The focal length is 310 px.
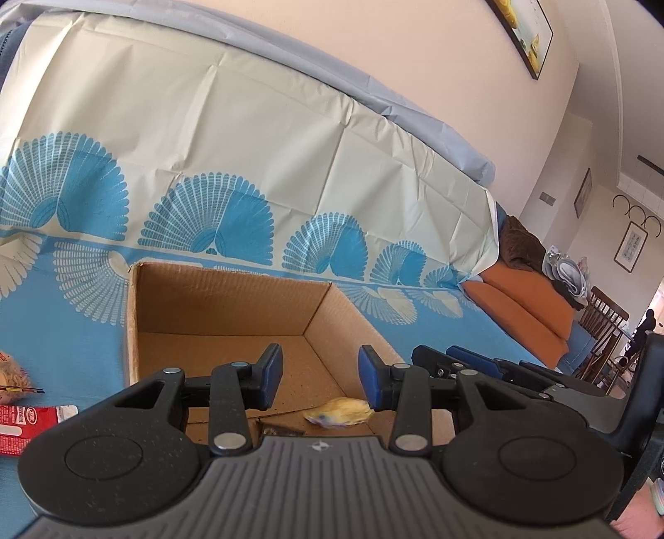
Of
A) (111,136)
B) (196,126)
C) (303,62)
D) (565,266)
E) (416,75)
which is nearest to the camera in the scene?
(111,136)

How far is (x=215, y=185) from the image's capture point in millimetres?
513

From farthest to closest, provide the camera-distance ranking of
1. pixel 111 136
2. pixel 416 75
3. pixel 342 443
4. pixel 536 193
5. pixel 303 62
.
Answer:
pixel 536 193
pixel 416 75
pixel 303 62
pixel 111 136
pixel 342 443

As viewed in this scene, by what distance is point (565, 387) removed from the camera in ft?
0.535

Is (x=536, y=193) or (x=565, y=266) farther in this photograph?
(x=536, y=193)

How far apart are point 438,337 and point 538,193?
9.072 ft

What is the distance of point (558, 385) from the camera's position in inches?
6.51

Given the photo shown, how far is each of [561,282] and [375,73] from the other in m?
1.181

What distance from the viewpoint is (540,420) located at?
0.189ft

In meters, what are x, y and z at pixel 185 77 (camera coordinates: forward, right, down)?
(0.416, -0.240, -0.349)

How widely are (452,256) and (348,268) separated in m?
0.535

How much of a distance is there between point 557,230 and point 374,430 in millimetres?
3391

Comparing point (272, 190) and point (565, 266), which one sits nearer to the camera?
point (272, 190)

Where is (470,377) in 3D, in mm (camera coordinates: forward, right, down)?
(89, 48, 33)

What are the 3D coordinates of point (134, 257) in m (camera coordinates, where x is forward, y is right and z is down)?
(0.443, -0.313, -0.034)

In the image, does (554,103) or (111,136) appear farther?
(554,103)

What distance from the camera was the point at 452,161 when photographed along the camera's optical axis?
3.192 feet

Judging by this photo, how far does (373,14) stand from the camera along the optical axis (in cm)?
63.8

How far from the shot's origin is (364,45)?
68.7 cm

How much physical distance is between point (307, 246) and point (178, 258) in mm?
293

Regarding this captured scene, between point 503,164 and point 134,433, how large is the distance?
68.20 inches

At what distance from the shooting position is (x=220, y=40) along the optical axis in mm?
423

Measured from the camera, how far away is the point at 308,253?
27.71 inches
